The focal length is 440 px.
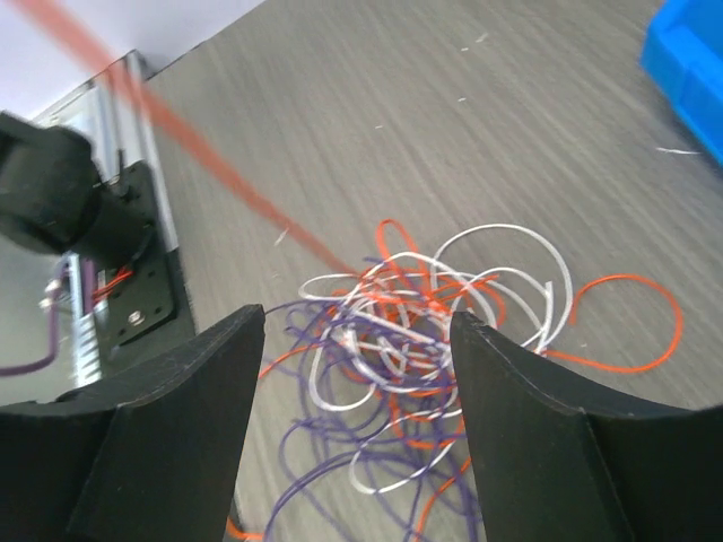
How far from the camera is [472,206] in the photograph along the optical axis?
1.066 ft

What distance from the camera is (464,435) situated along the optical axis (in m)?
0.268

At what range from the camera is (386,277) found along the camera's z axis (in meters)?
0.325

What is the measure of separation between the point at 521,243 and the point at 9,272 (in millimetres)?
546

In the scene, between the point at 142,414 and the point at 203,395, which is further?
the point at 203,395

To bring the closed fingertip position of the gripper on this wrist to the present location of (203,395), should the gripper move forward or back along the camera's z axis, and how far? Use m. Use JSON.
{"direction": "back", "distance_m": 0.054}

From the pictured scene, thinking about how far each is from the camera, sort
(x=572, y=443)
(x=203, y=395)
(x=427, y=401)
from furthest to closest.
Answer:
1. (x=427, y=401)
2. (x=203, y=395)
3. (x=572, y=443)

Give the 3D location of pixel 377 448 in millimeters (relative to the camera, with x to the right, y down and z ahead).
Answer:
(9, 115, 284)

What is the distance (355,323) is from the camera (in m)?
0.305

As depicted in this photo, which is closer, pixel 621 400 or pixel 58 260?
pixel 621 400

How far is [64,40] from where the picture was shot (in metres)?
0.541

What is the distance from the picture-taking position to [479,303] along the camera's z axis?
0.971 ft

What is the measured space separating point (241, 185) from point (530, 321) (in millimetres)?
283

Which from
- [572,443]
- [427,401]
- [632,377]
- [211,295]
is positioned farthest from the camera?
[211,295]

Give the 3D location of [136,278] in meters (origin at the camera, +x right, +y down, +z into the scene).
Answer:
(-0.209, 0.007, 0.404)

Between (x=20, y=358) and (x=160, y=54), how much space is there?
417 mm

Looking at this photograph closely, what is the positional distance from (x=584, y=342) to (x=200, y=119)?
42.9 centimetres

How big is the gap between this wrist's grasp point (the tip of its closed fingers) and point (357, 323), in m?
0.157

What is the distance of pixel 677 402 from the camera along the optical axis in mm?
237

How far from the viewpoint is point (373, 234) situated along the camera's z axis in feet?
1.134

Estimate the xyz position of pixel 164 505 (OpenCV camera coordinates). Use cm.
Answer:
(-3.5, 4.2, 7.8)

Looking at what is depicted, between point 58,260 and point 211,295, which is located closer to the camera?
point 211,295

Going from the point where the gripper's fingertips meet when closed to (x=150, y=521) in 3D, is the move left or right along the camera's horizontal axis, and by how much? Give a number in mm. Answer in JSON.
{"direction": "left", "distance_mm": 34}

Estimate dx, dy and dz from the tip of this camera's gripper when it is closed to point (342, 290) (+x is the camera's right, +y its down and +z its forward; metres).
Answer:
(-0.013, -0.003, 0.186)

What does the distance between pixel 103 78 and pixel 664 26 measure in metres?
0.620

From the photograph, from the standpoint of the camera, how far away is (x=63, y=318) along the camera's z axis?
17.06 inches

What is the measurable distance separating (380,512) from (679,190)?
0.904ft
